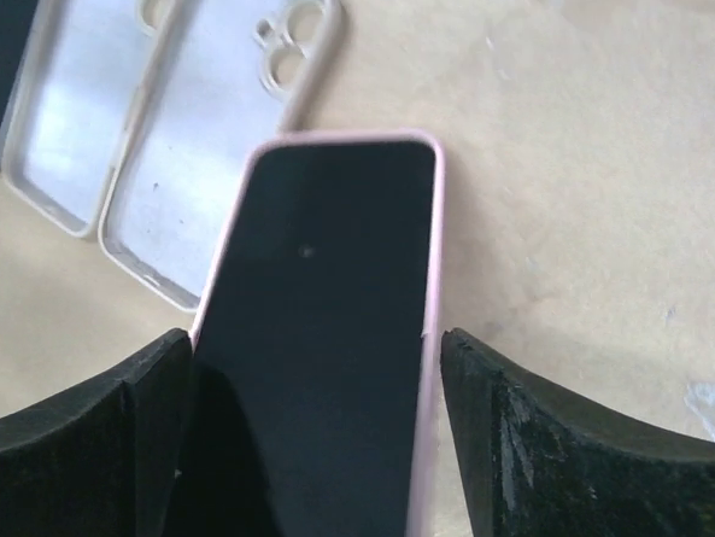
Find the depth of the surface at <655, 27>. Give it in centimeters. Roughly is fine. Spell it out.
seventeen centimetres

What's the length of the vector from the surface at <504, 437> to the surface at <294, 511>, in centimeters? Roughly is fine. Spell it out.
seven centimetres

Pick the farther one: the surface at <714, 163> or the surface at <294, 511>.
the surface at <714, 163>

What's the z-distance of the surface at <629, 215> from the camera, in centimeters? Roughly is fine. Spell it out.
eighteen centimetres

Can you tell how far the surface at <48, 240> is from the camera, in centimeters? Roughly is fine. Spell it out.
twenty-eight centimetres

